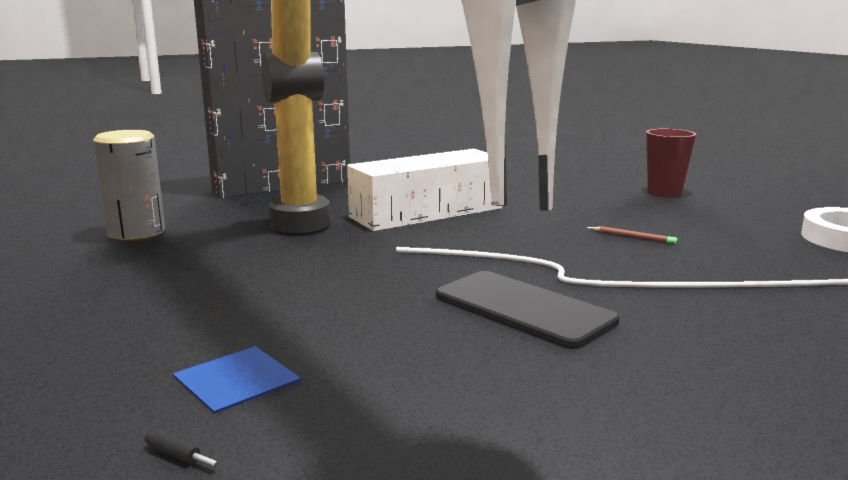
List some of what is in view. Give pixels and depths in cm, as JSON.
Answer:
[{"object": "box", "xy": [419, 189], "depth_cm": 91.4}, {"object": "tile", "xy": [235, 378], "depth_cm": 54.8}]

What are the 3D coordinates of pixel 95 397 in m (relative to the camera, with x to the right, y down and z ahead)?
(-0.236, 0.113, 0.526)

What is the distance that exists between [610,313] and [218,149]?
621 mm

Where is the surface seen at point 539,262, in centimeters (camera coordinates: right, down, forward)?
(12.4, 2.4, 78.2)

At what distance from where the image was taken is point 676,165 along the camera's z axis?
1.025 meters

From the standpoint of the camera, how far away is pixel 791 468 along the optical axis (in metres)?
0.446

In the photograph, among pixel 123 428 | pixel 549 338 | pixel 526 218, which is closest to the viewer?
pixel 123 428

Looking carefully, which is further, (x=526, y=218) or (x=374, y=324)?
(x=526, y=218)

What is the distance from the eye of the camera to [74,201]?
3.374 ft

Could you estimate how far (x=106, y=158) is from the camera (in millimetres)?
826

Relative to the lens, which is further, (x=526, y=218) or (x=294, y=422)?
(x=526, y=218)

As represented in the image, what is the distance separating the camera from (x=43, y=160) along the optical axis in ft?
4.216

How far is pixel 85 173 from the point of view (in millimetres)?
1191

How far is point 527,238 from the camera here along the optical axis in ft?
2.855

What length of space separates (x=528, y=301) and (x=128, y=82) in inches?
85.09

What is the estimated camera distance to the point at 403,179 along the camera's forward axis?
89.8cm

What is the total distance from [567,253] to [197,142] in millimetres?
895

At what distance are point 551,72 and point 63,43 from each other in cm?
353.5
